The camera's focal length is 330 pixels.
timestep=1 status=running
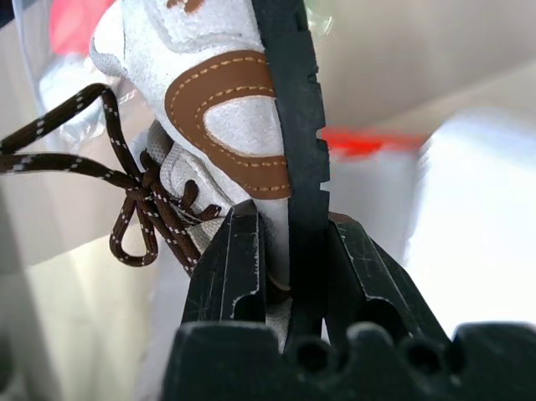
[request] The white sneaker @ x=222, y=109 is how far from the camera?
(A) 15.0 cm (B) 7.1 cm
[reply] B
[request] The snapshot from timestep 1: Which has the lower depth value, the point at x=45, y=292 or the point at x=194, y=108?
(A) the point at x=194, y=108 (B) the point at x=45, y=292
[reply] A
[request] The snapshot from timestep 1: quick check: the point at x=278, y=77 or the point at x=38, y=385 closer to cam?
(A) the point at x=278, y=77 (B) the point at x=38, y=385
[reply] A
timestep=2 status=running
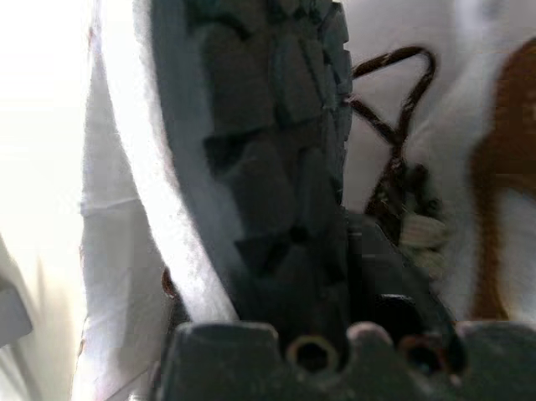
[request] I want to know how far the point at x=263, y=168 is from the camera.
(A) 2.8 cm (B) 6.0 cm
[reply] B
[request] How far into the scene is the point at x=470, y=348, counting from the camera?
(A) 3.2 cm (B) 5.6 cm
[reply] B
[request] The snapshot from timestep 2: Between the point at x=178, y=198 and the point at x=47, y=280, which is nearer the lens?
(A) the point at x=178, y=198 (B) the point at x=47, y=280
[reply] A
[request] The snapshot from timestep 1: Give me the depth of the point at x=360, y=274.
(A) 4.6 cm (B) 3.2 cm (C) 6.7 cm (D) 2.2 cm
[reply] C
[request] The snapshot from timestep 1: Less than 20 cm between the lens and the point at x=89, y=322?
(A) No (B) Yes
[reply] A
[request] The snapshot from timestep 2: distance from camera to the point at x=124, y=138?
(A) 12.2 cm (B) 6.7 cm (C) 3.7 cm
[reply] B
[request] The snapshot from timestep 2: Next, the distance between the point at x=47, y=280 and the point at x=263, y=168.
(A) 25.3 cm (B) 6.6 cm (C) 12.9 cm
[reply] A
